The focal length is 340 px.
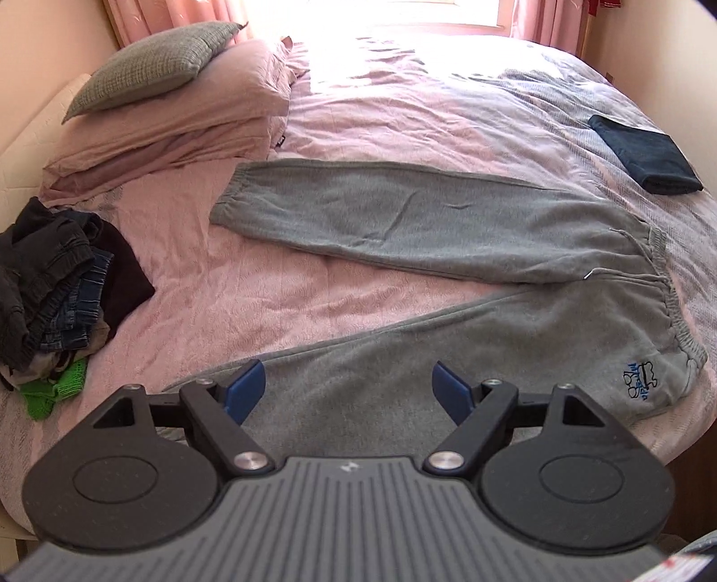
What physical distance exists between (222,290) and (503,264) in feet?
1.35

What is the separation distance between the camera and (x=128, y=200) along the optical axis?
0.62m

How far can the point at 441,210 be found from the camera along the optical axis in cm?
53.9

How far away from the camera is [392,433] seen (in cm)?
33.8

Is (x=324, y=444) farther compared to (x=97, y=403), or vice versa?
(x=97, y=403)

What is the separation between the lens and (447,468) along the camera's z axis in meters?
0.06

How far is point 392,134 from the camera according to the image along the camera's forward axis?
65.9cm

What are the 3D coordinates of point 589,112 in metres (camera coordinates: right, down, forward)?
(0.725, -0.520, 0.714)

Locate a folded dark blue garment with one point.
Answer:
(645, 157)

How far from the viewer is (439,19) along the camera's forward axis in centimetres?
149.8

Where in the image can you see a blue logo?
(639, 379)

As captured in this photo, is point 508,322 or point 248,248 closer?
point 508,322

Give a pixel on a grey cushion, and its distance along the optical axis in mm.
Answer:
(153, 63), 515 mm

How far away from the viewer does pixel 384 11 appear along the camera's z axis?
1.45 m

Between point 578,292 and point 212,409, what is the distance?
0.47 meters

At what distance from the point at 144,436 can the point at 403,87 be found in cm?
94.8

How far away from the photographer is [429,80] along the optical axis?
0.81 meters

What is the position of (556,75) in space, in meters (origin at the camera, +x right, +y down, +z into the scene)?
(0.737, -0.745, 0.843)

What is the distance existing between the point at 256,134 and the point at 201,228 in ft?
0.79

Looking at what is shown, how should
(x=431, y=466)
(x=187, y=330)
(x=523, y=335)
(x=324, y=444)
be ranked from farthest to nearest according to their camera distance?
(x=187, y=330), (x=523, y=335), (x=324, y=444), (x=431, y=466)

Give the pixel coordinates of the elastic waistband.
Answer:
[672, 305]
